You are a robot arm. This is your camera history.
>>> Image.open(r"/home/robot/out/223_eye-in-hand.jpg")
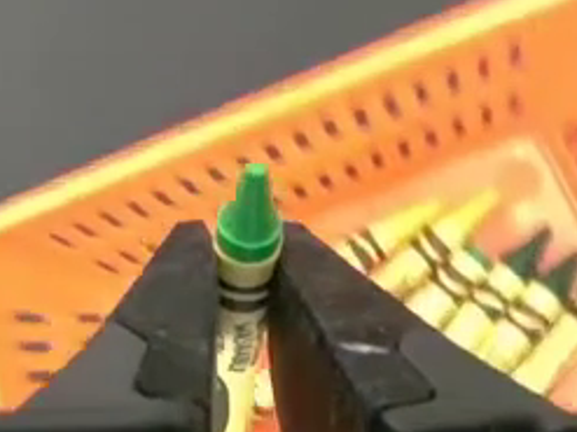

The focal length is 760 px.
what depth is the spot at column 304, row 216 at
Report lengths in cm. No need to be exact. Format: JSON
{"estimate_cm": 21}
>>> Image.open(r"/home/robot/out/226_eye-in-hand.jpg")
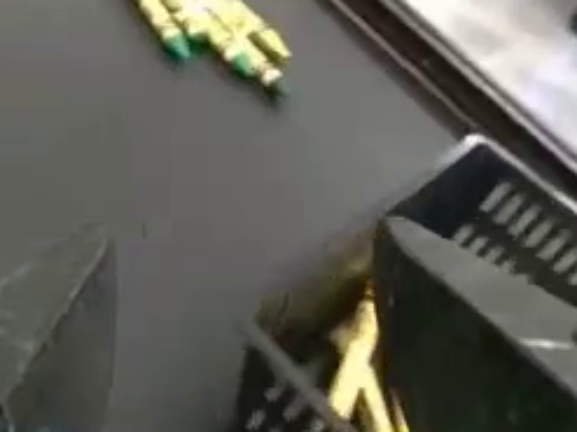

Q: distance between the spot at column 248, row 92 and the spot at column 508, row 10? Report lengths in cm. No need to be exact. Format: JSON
{"estimate_cm": 249}
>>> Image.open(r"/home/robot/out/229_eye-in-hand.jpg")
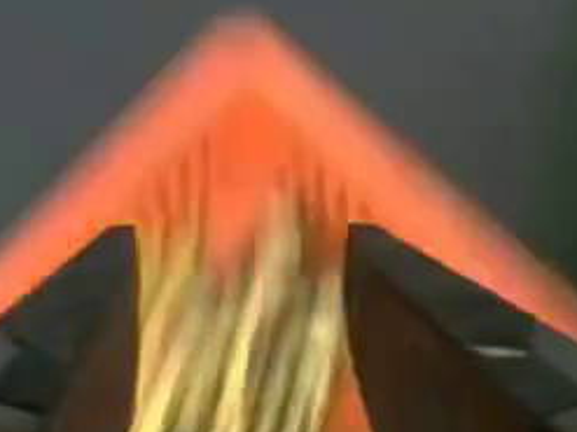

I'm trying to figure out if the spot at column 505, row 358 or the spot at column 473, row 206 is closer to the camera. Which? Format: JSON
{"estimate": "spot at column 505, row 358"}
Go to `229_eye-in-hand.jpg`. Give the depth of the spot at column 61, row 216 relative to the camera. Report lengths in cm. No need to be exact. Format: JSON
{"estimate_cm": 21}
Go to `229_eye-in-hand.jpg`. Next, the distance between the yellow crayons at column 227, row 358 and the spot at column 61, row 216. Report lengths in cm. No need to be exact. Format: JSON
{"estimate_cm": 6}
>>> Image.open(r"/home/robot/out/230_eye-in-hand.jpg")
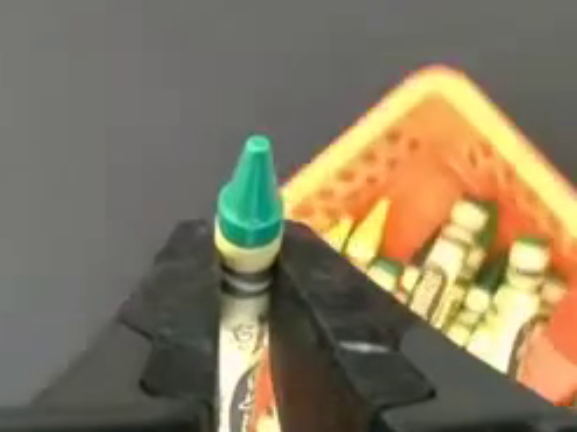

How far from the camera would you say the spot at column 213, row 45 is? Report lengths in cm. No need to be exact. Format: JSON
{"estimate_cm": 23}
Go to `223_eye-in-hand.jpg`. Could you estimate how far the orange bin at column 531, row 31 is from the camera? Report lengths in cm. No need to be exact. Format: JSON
{"estimate_cm": 16}
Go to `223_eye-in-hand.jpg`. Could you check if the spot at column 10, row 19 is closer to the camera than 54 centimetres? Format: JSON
{"estimate": true}
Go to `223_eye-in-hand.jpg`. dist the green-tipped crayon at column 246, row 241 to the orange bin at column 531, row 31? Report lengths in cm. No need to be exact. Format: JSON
{"estimate_cm": 10}
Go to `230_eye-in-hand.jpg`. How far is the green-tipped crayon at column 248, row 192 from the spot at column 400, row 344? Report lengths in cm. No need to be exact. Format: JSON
{"estimate_cm": 3}
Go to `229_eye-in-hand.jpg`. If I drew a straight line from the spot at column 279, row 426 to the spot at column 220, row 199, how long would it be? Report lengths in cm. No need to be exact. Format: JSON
{"estimate_cm": 6}
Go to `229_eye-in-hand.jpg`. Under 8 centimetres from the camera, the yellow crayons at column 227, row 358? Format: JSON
{"estimate": false}
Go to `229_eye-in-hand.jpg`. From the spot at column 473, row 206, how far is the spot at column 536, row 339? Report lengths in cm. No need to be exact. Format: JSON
{"estimate_cm": 13}
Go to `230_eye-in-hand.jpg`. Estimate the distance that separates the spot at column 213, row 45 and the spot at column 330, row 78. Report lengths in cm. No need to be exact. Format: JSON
{"estimate_cm": 4}
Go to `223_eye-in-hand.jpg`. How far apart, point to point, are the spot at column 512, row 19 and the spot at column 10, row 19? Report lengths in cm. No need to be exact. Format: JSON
{"estimate_cm": 17}
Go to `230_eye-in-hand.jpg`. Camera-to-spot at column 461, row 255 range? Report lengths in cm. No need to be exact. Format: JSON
{"estimate_cm": 21}
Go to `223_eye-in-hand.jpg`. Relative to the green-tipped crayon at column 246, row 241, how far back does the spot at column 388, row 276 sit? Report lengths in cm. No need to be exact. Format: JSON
{"estimate_cm": 11}
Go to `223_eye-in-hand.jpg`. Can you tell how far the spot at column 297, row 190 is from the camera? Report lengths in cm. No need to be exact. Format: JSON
{"estimate_cm": 20}
